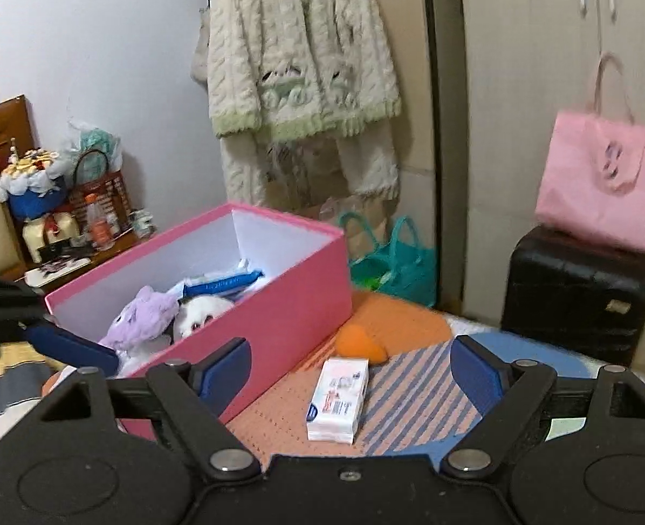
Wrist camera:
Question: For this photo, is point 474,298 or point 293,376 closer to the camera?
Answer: point 293,376

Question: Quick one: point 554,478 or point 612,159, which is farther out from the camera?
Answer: point 612,159

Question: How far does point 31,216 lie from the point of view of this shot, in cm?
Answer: 101.1

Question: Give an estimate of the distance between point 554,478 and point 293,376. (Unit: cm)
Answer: 36.4

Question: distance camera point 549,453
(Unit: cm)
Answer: 5.0

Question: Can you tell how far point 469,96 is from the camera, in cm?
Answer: 92.3

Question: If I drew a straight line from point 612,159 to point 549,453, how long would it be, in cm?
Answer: 87.0

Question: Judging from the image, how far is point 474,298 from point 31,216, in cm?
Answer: 141.7

